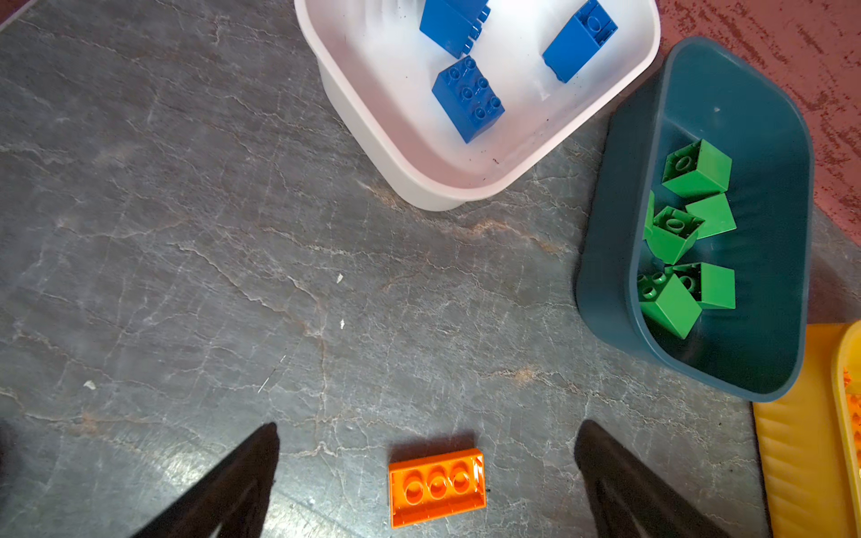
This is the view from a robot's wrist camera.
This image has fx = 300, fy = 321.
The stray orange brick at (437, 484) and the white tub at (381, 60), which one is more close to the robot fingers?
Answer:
the stray orange brick
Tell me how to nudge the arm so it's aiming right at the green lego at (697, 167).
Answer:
23.9 centimetres right and 4.2 centimetres up
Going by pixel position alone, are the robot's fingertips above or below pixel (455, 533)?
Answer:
above
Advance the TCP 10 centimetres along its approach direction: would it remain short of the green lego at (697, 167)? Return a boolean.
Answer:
true
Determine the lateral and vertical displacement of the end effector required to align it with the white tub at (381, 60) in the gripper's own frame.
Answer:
3.2 centimetres left and 11.6 centimetres up
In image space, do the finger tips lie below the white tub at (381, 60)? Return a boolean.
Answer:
true
